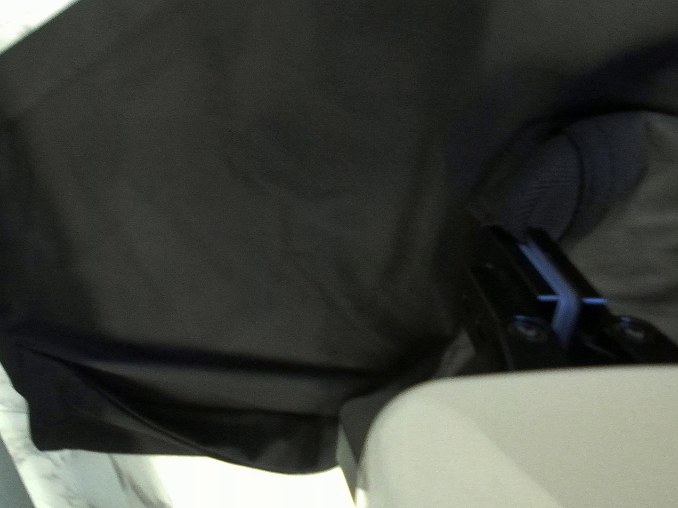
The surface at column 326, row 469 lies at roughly 324 mm from the camera.
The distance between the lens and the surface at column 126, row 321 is 366 mm.
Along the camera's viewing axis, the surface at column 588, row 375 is 80 mm out.
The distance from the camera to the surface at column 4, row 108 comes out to 336 mm.
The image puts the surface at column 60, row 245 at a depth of 365 mm.
